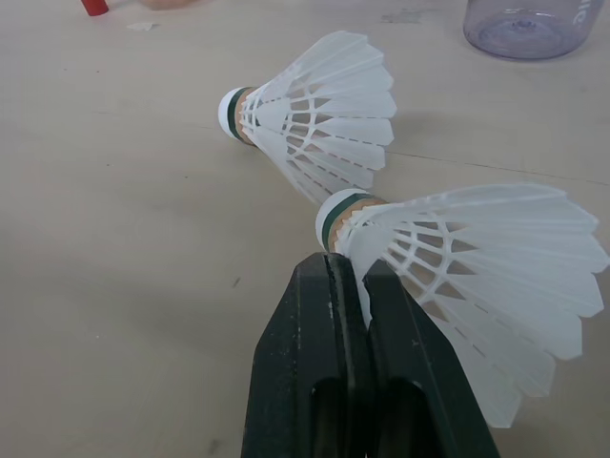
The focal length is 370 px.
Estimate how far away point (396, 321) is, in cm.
6.4
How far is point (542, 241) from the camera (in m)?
0.095
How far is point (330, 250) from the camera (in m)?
0.114
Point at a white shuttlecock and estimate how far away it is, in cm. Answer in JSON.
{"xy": [318, 121], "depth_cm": 15.9}
